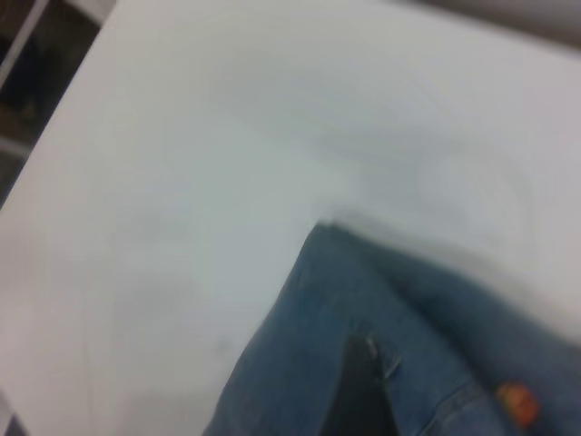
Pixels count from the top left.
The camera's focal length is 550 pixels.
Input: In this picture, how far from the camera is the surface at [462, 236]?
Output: about 427 millimetres
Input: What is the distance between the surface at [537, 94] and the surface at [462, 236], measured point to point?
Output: about 123 millimetres
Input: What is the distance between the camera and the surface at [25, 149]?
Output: about 1843 millimetres
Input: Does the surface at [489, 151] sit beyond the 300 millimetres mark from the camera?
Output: yep
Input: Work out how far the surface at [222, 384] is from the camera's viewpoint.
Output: about 511 millimetres
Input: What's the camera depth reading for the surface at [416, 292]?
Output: about 408 millimetres
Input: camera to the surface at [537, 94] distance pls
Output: about 425 millimetres
